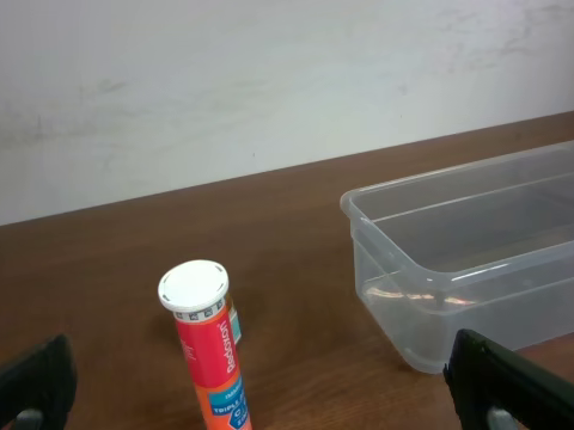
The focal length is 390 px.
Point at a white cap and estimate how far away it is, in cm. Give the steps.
Location: (194, 284)
Opposite edges: (158, 286), (227, 286)
Size in pixels = 227 - 158 = 69 px
Real size ≈ 3.4 cm
Distance = focal length · real size / size in pixels = 390 · 3.4 / 69 = 19.2 cm
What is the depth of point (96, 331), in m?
0.36
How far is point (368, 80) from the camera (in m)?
0.62
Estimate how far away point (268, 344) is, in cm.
32.7
